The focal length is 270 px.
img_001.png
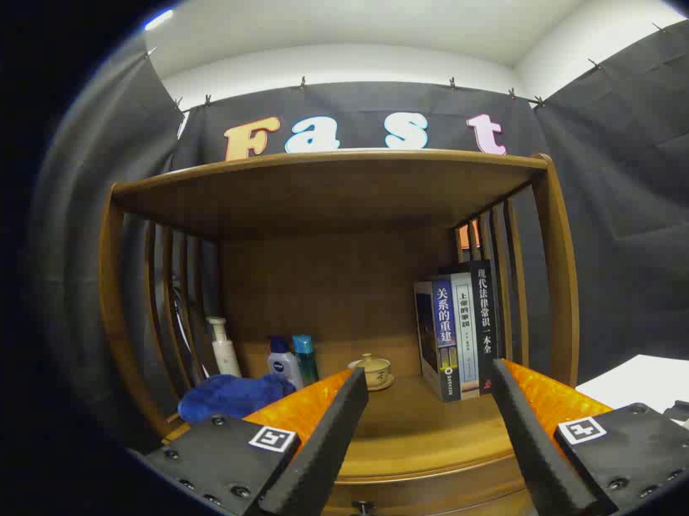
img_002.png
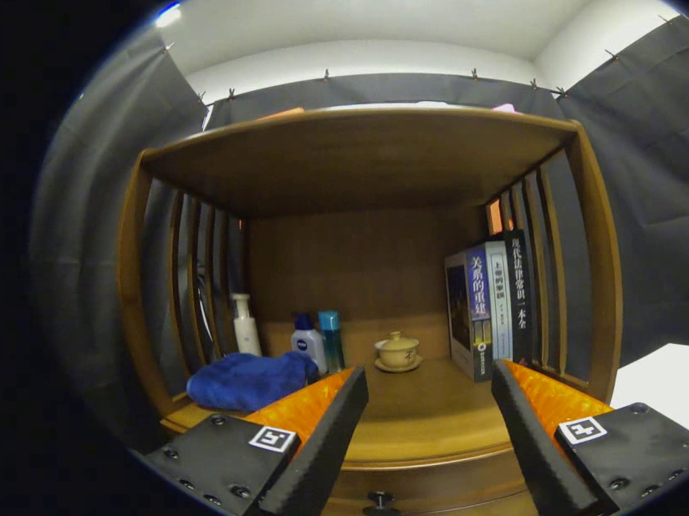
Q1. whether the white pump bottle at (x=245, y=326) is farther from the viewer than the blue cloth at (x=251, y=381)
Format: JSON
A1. {"result": true}

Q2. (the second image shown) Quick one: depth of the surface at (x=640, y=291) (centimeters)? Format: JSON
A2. {"result_cm": 55.6}

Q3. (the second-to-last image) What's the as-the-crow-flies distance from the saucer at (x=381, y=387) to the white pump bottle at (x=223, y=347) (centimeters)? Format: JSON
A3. {"result_cm": 32.5}

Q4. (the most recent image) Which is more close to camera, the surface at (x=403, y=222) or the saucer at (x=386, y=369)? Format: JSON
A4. {"result": "saucer at (x=386, y=369)"}

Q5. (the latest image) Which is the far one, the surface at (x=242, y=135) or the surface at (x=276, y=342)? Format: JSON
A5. {"result": "surface at (x=276, y=342)"}

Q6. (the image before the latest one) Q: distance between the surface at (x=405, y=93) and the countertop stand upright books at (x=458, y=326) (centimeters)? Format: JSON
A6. {"result_cm": 138.3}

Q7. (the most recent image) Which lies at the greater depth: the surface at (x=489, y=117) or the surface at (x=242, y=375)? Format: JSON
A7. {"result": "surface at (x=242, y=375)"}

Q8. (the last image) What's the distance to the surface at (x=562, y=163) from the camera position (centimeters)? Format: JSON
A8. {"result_cm": 71.5}

